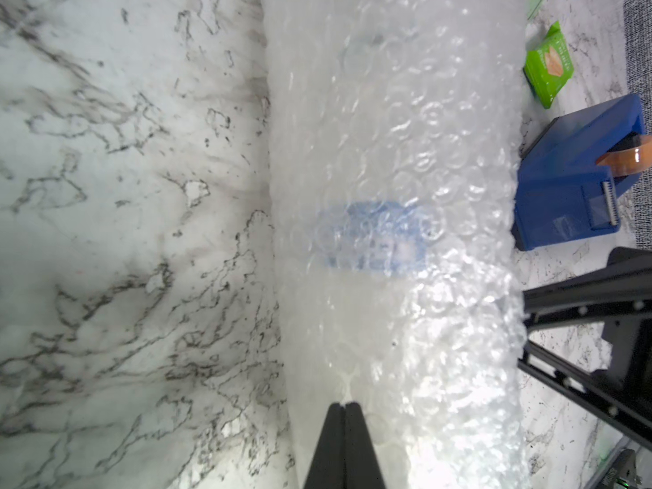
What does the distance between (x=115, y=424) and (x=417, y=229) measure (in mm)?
109

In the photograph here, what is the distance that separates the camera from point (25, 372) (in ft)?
0.284

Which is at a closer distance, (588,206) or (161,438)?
(161,438)

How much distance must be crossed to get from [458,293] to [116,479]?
0.119 metres

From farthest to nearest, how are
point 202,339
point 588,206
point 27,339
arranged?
1. point 588,206
2. point 202,339
3. point 27,339

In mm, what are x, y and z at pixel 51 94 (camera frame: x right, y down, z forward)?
(-80, -41, 92)

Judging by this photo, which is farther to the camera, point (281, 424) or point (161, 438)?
point (281, 424)

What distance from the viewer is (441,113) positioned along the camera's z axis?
87mm

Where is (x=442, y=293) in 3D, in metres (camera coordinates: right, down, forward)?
(0.035, 0.014, 0.087)

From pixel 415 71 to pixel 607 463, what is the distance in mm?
524

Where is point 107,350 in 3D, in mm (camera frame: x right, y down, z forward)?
(-68, 31, 97)

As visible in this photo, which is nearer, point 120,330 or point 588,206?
point 120,330

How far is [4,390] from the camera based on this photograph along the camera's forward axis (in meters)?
0.084

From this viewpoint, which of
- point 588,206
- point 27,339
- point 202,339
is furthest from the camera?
point 588,206

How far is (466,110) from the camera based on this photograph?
89 millimetres

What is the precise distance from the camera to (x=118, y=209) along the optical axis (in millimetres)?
100

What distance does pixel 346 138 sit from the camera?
3.67 inches

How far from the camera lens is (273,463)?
0.407 ft

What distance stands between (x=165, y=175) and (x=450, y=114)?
96mm

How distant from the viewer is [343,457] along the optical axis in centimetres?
6.8

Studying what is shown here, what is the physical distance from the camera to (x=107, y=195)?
0.323 feet

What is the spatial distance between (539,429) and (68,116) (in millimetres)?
373

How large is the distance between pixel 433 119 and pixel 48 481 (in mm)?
147
